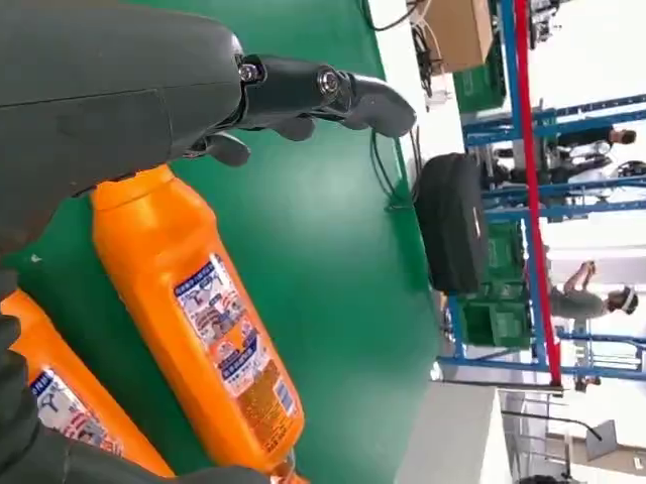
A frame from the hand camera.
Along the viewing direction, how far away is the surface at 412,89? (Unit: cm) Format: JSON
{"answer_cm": 83.1}
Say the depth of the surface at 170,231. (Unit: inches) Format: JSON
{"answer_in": 10.8}
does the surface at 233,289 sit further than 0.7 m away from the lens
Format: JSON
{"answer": false}
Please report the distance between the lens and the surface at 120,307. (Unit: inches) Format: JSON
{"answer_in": 12.0}
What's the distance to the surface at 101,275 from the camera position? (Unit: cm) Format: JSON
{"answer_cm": 29.4}
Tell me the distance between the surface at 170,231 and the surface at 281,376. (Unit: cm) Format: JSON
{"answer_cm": 15.5}
